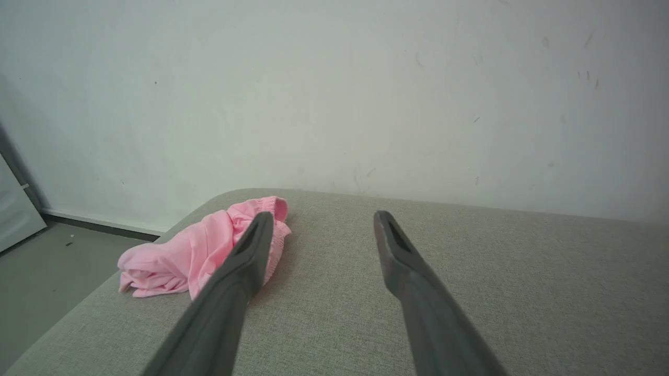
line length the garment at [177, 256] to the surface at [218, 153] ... 42.2 centimetres.
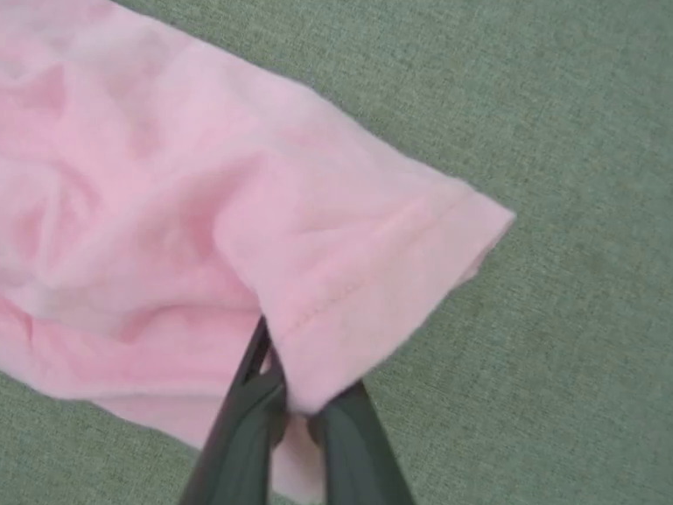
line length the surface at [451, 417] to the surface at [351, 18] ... 17.3 centimetres.
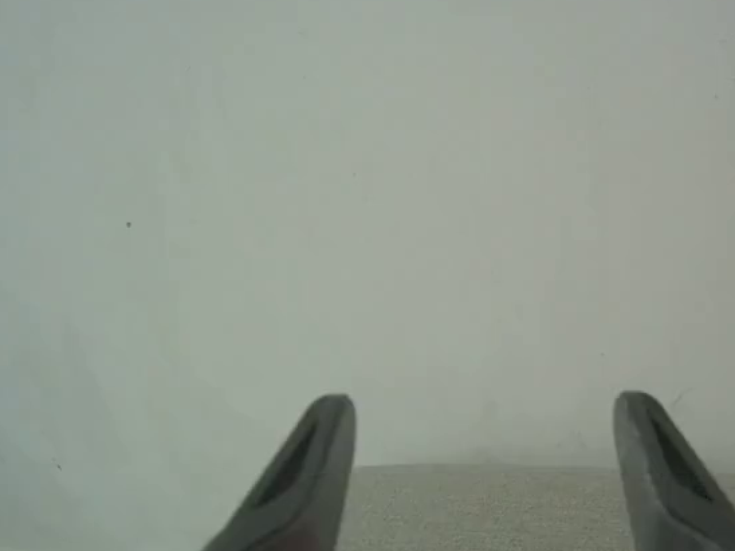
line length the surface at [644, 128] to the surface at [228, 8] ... 34.4 centimetres.
